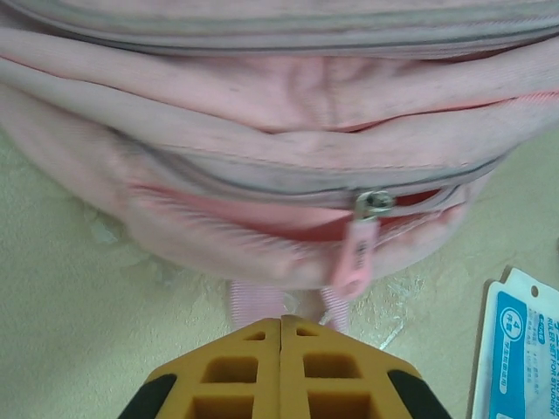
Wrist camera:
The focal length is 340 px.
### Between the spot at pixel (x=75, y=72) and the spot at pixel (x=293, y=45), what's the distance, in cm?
6.2

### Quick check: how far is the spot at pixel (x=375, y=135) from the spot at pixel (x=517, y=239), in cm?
20.7

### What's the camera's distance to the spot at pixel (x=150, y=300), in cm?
14.9

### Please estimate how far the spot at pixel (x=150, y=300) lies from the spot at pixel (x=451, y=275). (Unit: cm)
17.7

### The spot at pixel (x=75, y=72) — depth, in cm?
9.6

